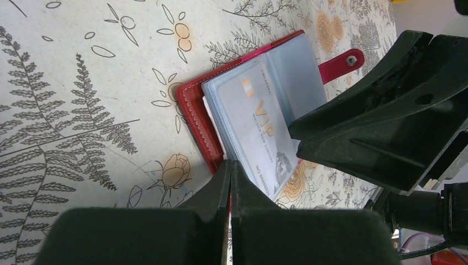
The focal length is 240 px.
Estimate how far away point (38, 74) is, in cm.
9.2
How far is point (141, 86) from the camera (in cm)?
12.0
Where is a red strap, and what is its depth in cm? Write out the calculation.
Position in the image: (335, 67)
Endpoints: (337, 56), (346, 73)
Apparent size = √((346 - 337)² + (73 - 56)²) = 19 px
Real size ≈ 1.8 cm
Distance from the camera = focal length × real size / apparent size = 240 × 1.8 / 19 = 22.7 cm
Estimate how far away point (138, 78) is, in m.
0.12
